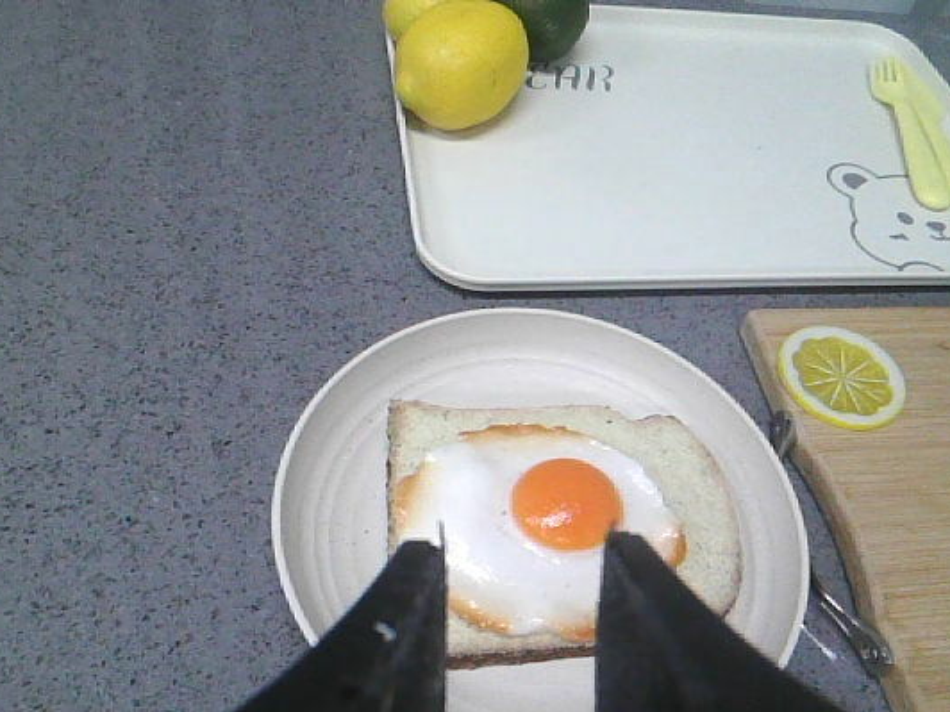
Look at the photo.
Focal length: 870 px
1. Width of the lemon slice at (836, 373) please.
About 2.3 inches
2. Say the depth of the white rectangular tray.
About 20.9 inches
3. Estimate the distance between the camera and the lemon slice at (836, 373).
About 15.7 inches
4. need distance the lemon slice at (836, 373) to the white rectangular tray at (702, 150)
About 7.6 inches
